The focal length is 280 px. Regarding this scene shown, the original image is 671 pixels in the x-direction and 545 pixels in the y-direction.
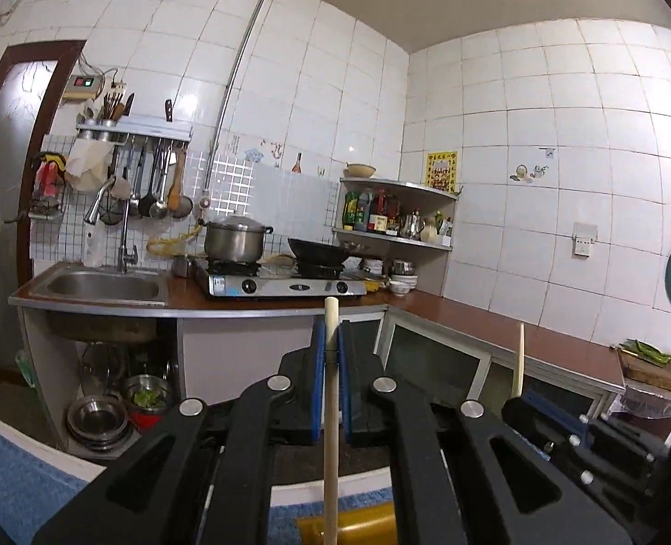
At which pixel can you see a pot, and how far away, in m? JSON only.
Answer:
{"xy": [235, 239], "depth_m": 1.018}

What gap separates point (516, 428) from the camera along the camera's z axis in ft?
0.354

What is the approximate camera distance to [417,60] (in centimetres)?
182.1

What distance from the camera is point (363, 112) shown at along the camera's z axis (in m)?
1.727

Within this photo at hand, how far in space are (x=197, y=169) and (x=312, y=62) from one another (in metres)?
0.995

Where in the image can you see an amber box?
[354, 531]

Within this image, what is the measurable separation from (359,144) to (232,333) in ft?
4.775

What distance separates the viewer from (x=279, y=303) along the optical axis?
1023 millimetres

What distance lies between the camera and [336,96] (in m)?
1.572

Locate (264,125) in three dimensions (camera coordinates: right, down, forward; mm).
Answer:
(-387, -794, 1350)

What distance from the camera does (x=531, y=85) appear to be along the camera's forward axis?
112.3cm

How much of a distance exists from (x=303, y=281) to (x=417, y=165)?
1335mm

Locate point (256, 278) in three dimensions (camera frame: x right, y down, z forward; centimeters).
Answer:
(-28.5, 2.3, 99.1)

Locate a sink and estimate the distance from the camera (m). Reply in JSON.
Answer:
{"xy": [103, 285], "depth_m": 0.770}

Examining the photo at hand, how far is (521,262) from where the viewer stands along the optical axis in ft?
4.272

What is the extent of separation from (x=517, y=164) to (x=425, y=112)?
86.6 centimetres

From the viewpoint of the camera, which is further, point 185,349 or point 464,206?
point 464,206

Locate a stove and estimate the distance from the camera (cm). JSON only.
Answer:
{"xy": [281, 282], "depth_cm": 104.8}

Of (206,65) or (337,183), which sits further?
(337,183)

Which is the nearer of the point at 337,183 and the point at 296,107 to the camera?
the point at 296,107

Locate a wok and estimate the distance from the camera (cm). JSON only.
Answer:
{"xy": [320, 253], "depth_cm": 126.9}

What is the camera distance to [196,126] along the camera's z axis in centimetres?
113.6

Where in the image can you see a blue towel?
(16, 472)
